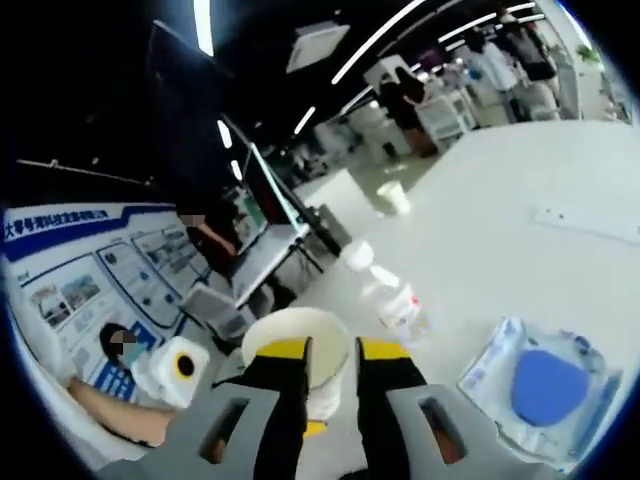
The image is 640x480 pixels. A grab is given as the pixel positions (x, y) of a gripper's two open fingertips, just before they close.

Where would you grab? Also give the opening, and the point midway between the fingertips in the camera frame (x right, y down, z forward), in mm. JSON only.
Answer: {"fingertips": [[348, 283], [387, 255]], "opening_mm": 52, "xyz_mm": [40, 27, 222]}

